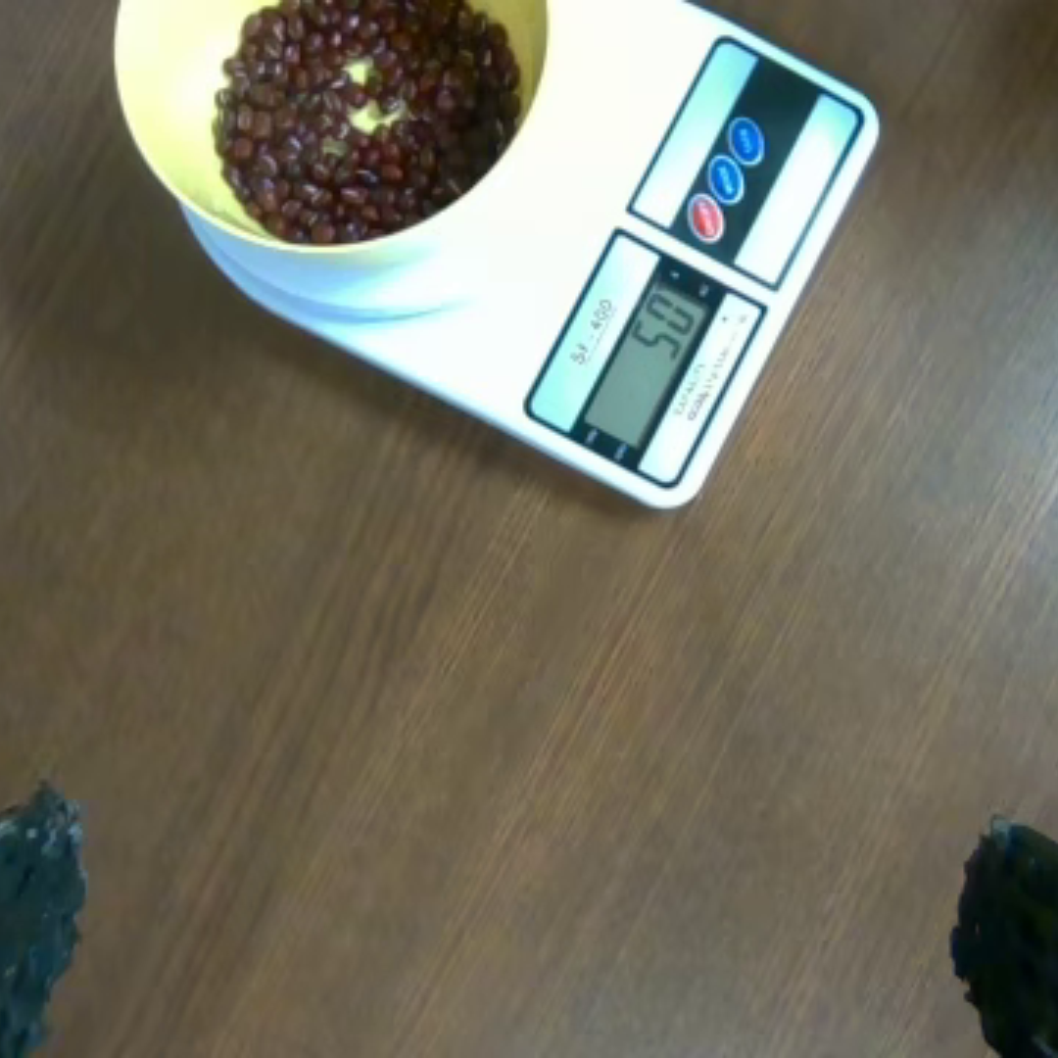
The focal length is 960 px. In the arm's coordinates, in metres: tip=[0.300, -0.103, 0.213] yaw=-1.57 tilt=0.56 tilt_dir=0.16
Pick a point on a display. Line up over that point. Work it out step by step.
Display: pixel (648, 357)
Spot straight below the gripper: (598, 699)
Gap right in the picture ≈ 0.016 m
Gap up in the picture ≈ 0.110 m
Picture right, in the arm's axes = (cos(yaw), sin(yaw)) = (cos(-1.57), sin(-1.57)) = (0.001, -1.000)
Picture up, in the arm's axes = (-sin(yaw), cos(yaw)) = (1.000, 0.001)
Move = gap right × picture right + gap up × picture up = 0.016 × (0.001, -1.000) + 0.110 × (1.000, 0.001) = (0.110, -0.016) m
Goal = tip + move = (0.300, -0.103) + (0.110, -0.016) = (0.410, -0.119) m
Distance to move = √(0.110² + (-0.016)²) = 0.111 m
Lined up before the move (within 0.02 m)? 0.111 ≥ 0.02, so no
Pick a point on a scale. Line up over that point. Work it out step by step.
Scale: pixel (589, 324)
Spot straight below the gripper: (598, 699)
Gap right in the picture ≈ -0.003 m
Gap up in the picture ≈ 0.120 m
Picture right, in the arm's axes = (cos(yaw), sin(yaw)) = (cos(-1.57), sin(-1.57)) = (0.001, -1.000)
Picture up, in the arm's axes = (-sin(yaw), cos(yaw)) = (1.000, 0.001)
Move = gap right × picture right + gap up × picture up = -0.003 × (0.001, -1.000) + 0.120 × (1.000, 0.001) = (0.120, 0.003) m
Goal = tip + move = (0.300, -0.103) + (0.120, 0.003) = (0.420, -0.100) m
Distance to move = √(0.120² + 0.003²) = 0.120 m
Lined up before the move (within 0.02 m)? 0.120 ≥ 0.02, so no
